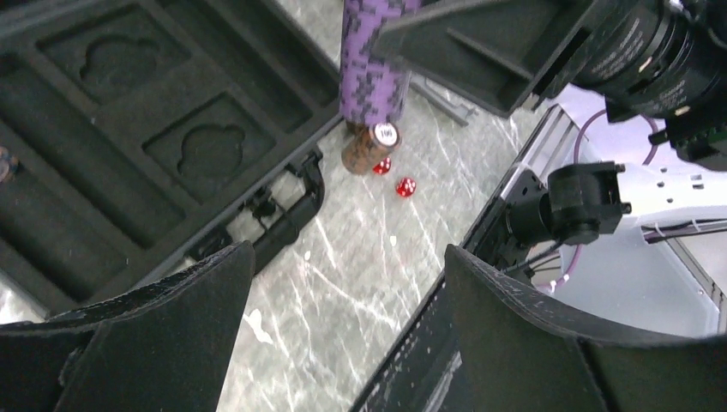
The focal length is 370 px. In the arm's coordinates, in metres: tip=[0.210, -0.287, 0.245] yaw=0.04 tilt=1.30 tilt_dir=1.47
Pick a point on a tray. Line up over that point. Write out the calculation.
Tray: pixel (170, 94)
Where the gripper would land: (243, 308)
Offset right in the image ≈ -0.093 m
Offset up in the image ≈ 0.163 m
Image right, in the arm's axes = (cos(yaw), sin(yaw)) = (cos(0.04), sin(0.04)) = (0.999, 0.040)
Image up, in the arm's axes = (-sin(yaw), cos(yaw)) = (-0.040, 0.999)
Move = offset right × image right + offset up × image up = -0.093 × (0.999, 0.040) + 0.163 × (-0.040, 0.999) = (-0.099, 0.159) m
Target = tip + move = (0.210, -0.287) + (-0.099, 0.159) = (0.111, -0.128) m
Distance to move = √((-0.099)² + 0.159²) = 0.187 m
Lined up before moving (within 0.02 m)? 0.187 ≥ 0.02, so no
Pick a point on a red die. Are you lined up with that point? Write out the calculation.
Red die: pixel (407, 184)
Where the gripper would land: (243, 308)
Offset right in the image ≈ 0.169 m
Offset up in the image ≈ 0.153 m
Image right, in the arm's axes = (cos(yaw), sin(yaw)) = (cos(0.04), sin(0.04)) = (0.999, 0.040)
Image up, in the arm's axes = (-sin(yaw), cos(yaw)) = (-0.040, 0.999)
Move = offset right × image right + offset up × image up = 0.169 × (0.999, 0.040) + 0.153 × (-0.040, 0.999) = (0.163, 0.160) m
Target = tip + move = (0.210, -0.287) + (0.163, 0.160) = (0.373, -0.127) m
Distance to move = √(0.163² + 0.160²) = 0.228 m
Lined up (within 0.02 m)? 0.228 ≥ 0.02, so no
